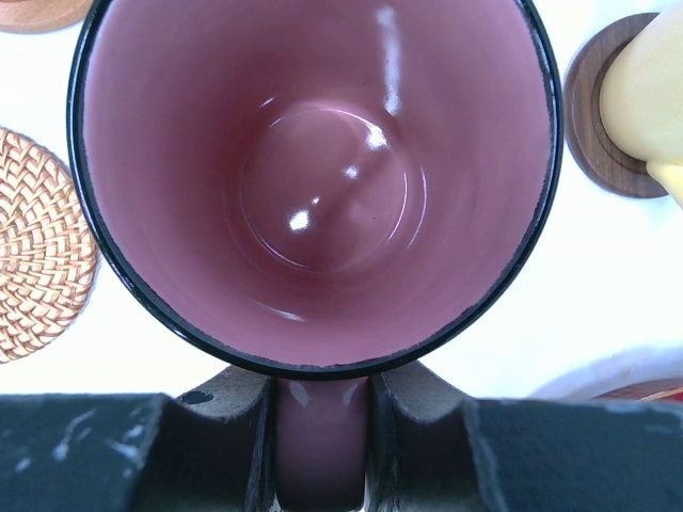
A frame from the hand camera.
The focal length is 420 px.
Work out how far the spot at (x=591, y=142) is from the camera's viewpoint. Around 20.4 centimetres
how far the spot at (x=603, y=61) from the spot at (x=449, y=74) Around 15.8 centimetres
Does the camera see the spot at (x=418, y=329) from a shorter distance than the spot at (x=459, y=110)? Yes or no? Yes
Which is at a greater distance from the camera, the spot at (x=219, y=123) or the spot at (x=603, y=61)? The spot at (x=603, y=61)
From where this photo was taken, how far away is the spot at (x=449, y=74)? Around 9.5 centimetres
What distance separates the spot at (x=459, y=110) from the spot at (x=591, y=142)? Around 14.4 centimetres
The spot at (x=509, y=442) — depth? Around 3.2 centimetres
